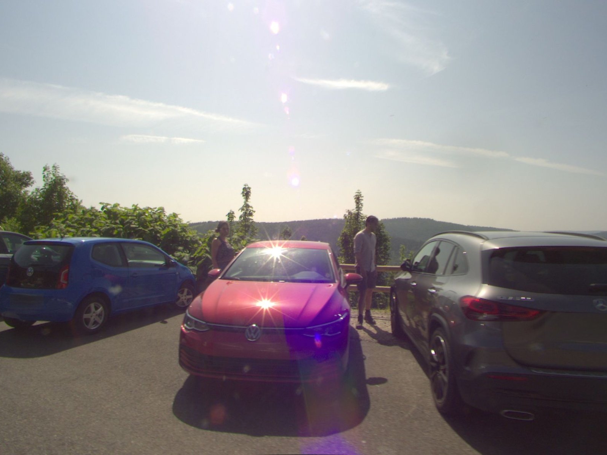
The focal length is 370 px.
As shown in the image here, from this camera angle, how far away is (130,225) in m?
10.2

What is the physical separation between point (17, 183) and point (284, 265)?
30102 millimetres

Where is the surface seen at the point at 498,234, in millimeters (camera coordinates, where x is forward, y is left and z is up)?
(3634, -1897, -67)

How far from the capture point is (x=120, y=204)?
11.8 metres

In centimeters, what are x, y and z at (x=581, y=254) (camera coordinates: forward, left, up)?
(290, -216, -20)

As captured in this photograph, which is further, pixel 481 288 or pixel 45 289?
pixel 45 289

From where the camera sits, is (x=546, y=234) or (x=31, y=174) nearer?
(x=546, y=234)

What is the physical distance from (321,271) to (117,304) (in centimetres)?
345

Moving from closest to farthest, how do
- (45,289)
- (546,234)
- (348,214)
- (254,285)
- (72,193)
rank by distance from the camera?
(546,234)
(254,285)
(45,289)
(348,214)
(72,193)

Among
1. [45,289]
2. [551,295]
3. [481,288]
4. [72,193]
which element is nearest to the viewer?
[551,295]

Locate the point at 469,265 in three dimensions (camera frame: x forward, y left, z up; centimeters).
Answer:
(317, -141, -31)

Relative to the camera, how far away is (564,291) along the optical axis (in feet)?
8.67

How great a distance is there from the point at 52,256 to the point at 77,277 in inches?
18.5

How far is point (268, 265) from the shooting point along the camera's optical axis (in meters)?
6.61

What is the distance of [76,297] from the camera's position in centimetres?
546

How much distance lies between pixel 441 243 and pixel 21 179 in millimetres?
33994

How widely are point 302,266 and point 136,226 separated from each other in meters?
6.42

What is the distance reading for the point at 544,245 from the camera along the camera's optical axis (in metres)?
2.88

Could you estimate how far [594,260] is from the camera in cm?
294

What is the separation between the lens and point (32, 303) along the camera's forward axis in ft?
17.5

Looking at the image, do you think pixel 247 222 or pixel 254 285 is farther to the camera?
pixel 247 222

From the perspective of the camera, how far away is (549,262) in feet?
9.62

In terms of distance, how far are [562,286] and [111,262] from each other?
6438 mm
